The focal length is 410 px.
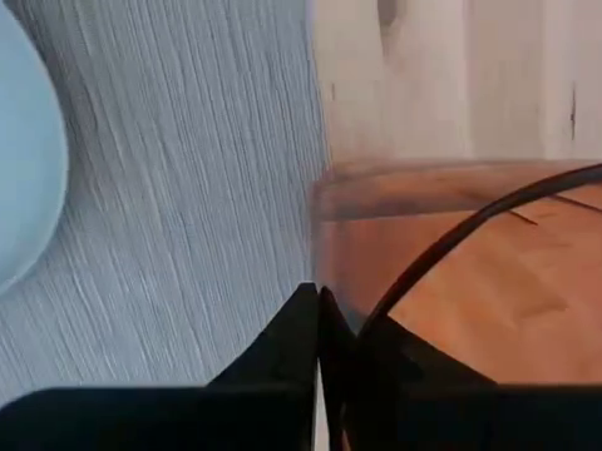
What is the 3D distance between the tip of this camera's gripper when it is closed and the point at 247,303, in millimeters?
155

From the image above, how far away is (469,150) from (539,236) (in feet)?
0.221

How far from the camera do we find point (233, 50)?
212 mm

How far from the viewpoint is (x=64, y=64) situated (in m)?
0.205

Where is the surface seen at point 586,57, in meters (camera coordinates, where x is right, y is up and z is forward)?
(0.156, 0.093, 0.230)

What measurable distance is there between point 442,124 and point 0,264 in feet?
0.883

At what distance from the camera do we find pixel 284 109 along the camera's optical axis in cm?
22.3

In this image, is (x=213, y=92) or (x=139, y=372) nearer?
(x=213, y=92)

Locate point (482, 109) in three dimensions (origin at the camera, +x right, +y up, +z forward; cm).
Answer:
(10.2, 6.5, 23.4)

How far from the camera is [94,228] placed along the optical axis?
0.763ft

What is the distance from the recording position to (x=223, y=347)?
0.265 metres

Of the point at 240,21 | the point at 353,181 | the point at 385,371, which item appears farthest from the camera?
the point at 353,181

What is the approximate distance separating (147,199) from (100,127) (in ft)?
0.153

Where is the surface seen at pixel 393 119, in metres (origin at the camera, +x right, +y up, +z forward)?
(0.051, 0.059, 0.231)

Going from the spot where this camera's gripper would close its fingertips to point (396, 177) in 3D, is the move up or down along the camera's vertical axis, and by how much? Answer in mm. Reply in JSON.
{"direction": "up", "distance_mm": 47}

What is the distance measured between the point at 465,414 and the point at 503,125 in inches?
9.20

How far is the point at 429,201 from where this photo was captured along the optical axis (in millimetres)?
245

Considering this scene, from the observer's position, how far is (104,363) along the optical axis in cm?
26.0

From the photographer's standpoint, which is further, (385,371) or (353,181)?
(353,181)

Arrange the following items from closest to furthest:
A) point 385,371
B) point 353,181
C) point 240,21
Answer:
1. point 385,371
2. point 240,21
3. point 353,181

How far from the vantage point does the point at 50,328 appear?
0.816ft

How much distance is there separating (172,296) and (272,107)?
0.130 meters

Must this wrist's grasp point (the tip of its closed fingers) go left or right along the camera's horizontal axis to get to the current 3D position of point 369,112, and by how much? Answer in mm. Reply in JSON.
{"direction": "right", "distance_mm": 33}

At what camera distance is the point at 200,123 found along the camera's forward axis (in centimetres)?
22.1

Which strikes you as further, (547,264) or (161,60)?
(547,264)

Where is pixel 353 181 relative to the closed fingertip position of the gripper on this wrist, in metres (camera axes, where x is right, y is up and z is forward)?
(0.025, 0.045, 0.129)

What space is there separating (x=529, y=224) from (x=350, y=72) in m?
0.140
